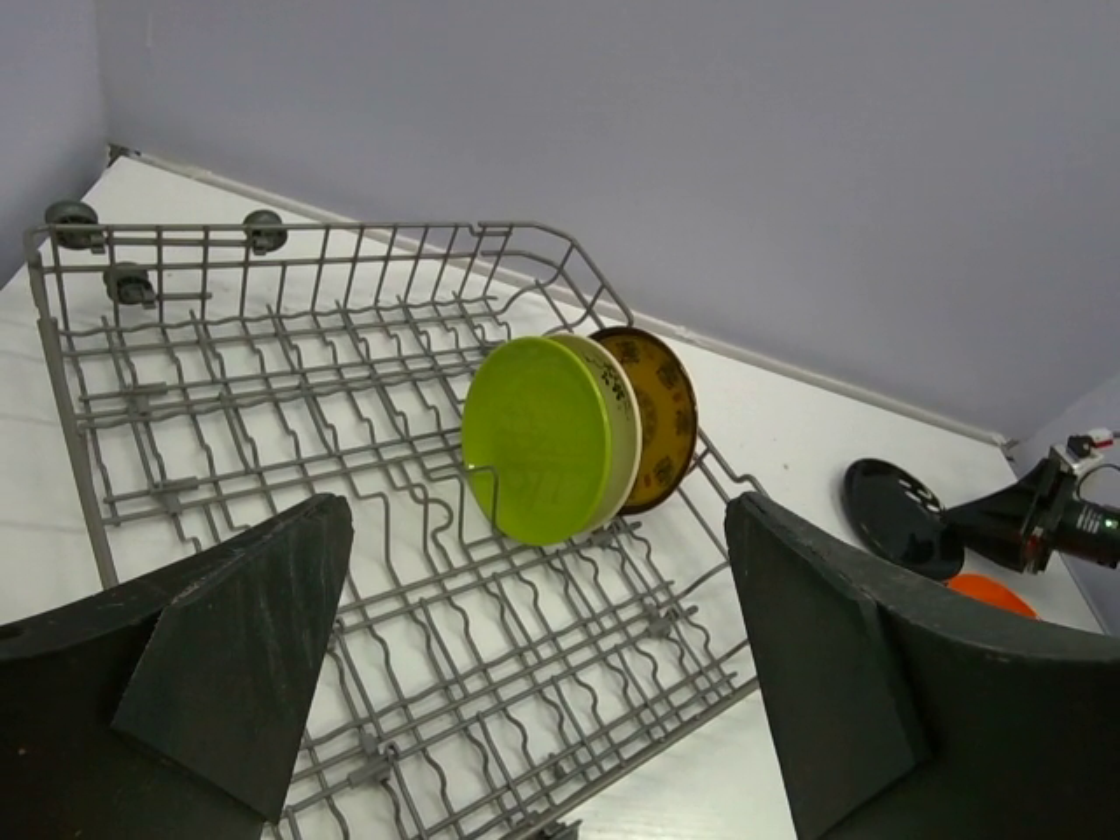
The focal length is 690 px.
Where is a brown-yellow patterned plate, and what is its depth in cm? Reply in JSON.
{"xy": [658, 377], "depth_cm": 52.8}
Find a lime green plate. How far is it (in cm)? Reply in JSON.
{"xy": [534, 415], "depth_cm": 48.6}
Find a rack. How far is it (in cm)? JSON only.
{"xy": [263, 363], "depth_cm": 52.7}
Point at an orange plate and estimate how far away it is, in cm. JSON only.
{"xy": [986, 585], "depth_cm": 69.7}
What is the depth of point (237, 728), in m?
0.098
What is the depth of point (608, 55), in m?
0.588
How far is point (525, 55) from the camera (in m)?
0.587
